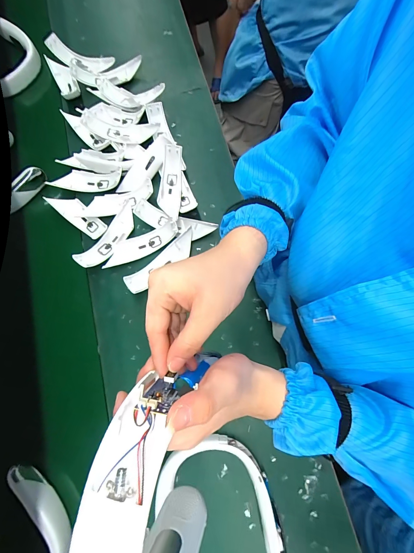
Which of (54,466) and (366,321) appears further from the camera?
(54,466)

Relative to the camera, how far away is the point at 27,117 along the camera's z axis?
2.424ft

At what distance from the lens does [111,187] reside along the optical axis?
61.1 cm

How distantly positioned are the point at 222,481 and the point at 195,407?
17.42 inches

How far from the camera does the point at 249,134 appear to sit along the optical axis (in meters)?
0.88

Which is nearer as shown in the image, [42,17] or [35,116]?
[35,116]

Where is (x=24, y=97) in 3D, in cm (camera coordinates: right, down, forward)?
(-50.0, -48.9, 72.7)

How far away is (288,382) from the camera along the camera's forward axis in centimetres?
22.7

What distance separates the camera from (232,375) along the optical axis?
0.19 meters

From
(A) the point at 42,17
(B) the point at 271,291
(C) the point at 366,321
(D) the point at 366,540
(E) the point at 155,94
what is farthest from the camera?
(A) the point at 42,17

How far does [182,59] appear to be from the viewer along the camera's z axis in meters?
0.71

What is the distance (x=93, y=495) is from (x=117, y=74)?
2.908 feet

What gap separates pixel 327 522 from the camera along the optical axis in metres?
0.47

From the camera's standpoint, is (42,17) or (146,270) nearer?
(146,270)

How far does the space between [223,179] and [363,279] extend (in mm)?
455

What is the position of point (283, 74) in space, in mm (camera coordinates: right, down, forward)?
(213, -561, 740)

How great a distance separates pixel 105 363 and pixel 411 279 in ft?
1.80

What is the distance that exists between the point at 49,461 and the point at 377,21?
81.3 cm

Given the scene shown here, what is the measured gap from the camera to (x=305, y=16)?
62.9 cm

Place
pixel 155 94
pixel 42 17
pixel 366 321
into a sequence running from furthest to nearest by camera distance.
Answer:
pixel 42 17
pixel 155 94
pixel 366 321

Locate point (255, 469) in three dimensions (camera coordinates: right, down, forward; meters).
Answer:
(0.083, 0.332, 0.456)

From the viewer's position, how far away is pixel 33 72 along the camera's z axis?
0.73 metres

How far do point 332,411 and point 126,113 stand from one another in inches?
30.20
